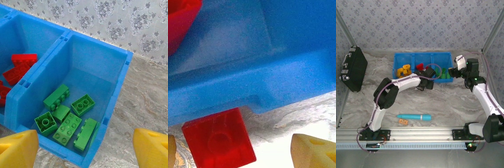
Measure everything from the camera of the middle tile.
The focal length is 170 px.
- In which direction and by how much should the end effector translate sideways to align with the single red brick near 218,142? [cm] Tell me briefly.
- Approximately 0.8 cm left.
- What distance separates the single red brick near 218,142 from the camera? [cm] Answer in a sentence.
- It's roughly 9.4 cm from the lens.
